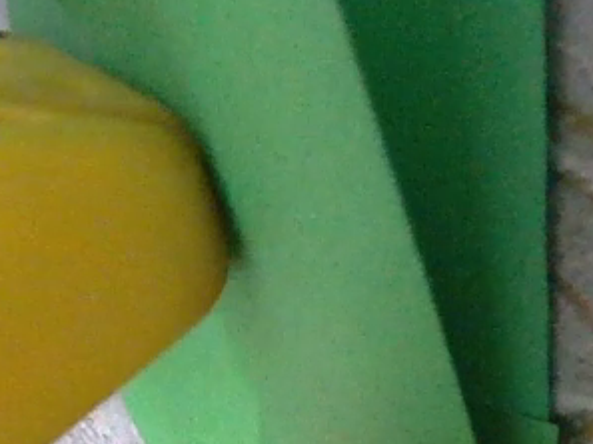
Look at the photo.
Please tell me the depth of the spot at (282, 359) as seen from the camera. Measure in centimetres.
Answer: 8.3 centimetres.
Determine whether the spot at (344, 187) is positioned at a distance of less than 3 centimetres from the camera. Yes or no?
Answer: No.
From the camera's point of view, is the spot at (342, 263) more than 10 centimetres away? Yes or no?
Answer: No.
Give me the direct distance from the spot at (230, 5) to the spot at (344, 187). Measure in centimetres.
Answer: 1.8 centimetres.
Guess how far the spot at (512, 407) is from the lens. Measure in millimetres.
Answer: 63 millimetres.
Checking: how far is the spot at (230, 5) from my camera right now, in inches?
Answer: 2.7 inches.
